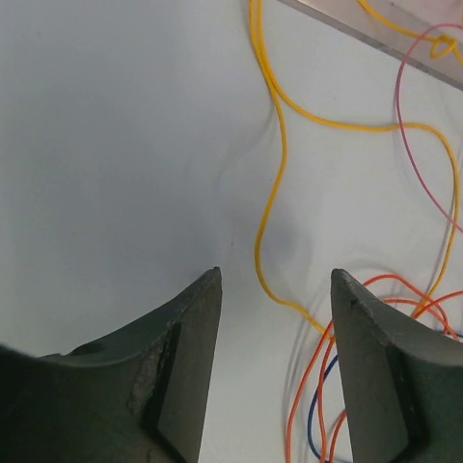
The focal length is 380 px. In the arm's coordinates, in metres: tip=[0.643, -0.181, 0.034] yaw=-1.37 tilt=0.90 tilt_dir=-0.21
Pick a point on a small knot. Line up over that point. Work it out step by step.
Small knot: at (444, 39)
Going straight down, the gripper lands at: (257, 272)
Error right in the image ≈ 0.111 m
Error up in the image ≈ 0.118 m
Image right, in the arm's axes = (cos(yaw), sin(yaw)) = (cos(-1.37), sin(-1.37)) = (0.199, -0.980)
Image up, in the arm's axes = (-sin(yaw), cos(yaw)) = (0.980, 0.199)
Move = error right × image right + error up × image up = 0.111 × (0.199, -0.980) + 0.118 × (0.980, 0.199) = (0.138, -0.085) m
Goal = tip + move = (0.643, -0.181) + (0.138, -0.085) = (0.781, -0.266) m
Distance to move = √(0.138² + (-0.085)²) = 0.162 m
Lined up before the move (within 0.02 m)? 0.162 ≥ 0.02, so no
